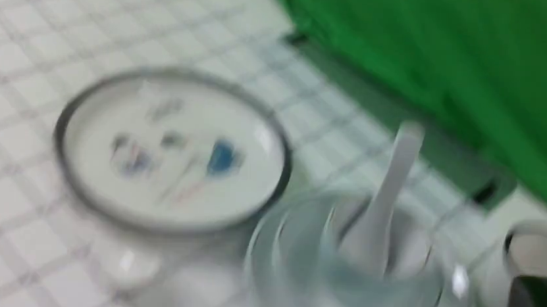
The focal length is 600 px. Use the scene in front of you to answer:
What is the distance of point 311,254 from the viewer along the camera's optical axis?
0.478m

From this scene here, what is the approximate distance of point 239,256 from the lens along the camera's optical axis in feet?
1.571

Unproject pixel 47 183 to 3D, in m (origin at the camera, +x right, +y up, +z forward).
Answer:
(-0.179, -0.024, 0.499)

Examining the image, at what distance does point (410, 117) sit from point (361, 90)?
61mm

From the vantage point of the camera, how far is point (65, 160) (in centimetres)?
49.5

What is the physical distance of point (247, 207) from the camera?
0.496 meters

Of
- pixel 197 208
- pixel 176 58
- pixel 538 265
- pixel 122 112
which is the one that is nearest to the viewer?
pixel 538 265

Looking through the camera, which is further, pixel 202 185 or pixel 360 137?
pixel 360 137

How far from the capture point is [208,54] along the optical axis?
2.124 feet

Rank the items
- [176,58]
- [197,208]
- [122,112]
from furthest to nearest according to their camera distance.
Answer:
[176,58] → [122,112] → [197,208]

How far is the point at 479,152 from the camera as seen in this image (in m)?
0.614

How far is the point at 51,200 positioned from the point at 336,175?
24.2 centimetres

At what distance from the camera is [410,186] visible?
56.0 cm

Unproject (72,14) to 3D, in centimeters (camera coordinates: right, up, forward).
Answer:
(-20.8, 14.4, 65.2)

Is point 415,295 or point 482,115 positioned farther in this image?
point 482,115

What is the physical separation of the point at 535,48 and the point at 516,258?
227 millimetres

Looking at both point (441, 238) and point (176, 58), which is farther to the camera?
point (176, 58)

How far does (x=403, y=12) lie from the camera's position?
25.49 inches

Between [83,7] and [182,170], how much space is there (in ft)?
0.827

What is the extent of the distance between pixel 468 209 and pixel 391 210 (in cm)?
14.0

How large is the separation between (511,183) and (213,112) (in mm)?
306

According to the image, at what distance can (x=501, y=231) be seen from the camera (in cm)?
54.0

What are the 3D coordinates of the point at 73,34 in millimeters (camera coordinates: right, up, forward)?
(-200, 120, 630)
